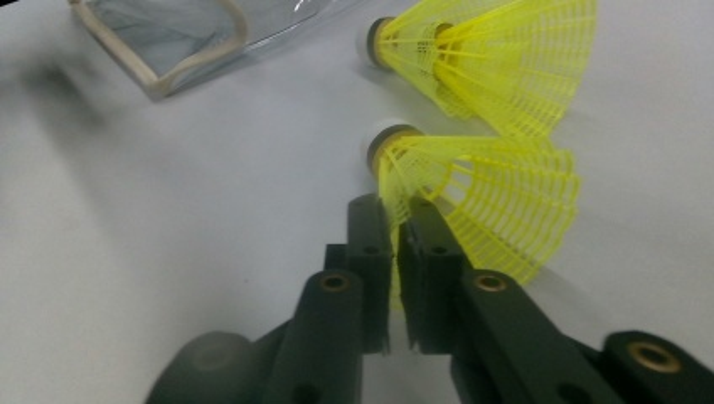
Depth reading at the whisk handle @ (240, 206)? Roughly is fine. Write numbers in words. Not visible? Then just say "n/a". n/a
For this image, determine the depth of the yellow shuttlecock @ (490, 197). Roughly is fine. Write numbers in words. Not visible? Then just say "n/a". Five inches.
